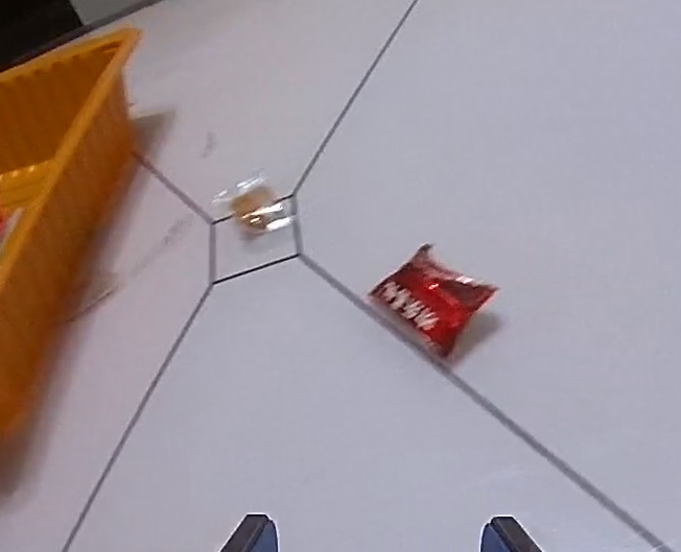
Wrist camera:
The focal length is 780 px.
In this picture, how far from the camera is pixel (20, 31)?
114.4 in
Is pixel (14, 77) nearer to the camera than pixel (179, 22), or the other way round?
Pixel (14, 77)
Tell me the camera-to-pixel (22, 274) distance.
13.8 in
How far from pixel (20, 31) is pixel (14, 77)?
110.0 in
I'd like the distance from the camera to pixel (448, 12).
19.3 in
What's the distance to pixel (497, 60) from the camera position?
17.1 in
